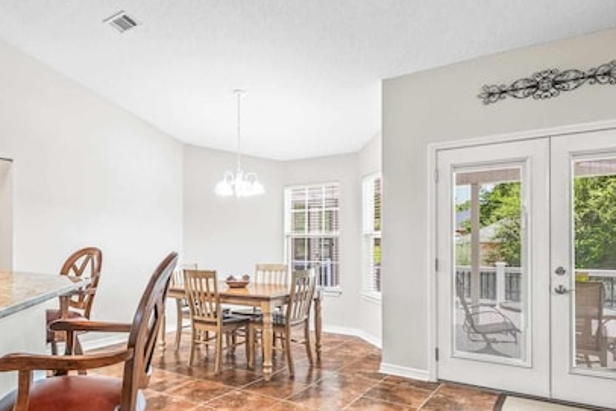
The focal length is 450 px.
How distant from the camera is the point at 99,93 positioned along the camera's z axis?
4.84 meters

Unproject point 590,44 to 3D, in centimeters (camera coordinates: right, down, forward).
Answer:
(195, -111, 358)

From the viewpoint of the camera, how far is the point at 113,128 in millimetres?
5039

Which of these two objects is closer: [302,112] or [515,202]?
[515,202]

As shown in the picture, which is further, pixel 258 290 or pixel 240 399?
pixel 258 290

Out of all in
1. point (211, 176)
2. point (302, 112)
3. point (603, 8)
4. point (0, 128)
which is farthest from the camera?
point (211, 176)

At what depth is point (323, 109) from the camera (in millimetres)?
4920

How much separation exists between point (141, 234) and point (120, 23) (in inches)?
106

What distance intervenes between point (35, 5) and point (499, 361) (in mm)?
4535

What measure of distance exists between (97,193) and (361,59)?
3.10 metres

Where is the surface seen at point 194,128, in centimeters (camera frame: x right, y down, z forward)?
(-144, -96, 559)

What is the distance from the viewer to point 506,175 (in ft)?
12.5

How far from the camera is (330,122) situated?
5261mm

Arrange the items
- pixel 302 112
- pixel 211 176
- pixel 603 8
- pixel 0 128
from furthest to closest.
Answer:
pixel 211 176 > pixel 302 112 > pixel 0 128 > pixel 603 8

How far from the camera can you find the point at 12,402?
116 cm

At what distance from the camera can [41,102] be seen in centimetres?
423

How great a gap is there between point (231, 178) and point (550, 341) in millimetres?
3207

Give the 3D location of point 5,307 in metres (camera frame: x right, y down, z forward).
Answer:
(-0.91, 0.30, 1.22)

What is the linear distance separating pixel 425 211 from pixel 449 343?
1.13m

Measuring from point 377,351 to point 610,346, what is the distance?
7.27 feet

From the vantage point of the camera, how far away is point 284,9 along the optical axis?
3.15m

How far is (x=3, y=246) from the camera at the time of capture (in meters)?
3.97

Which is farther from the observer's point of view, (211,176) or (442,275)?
(211,176)
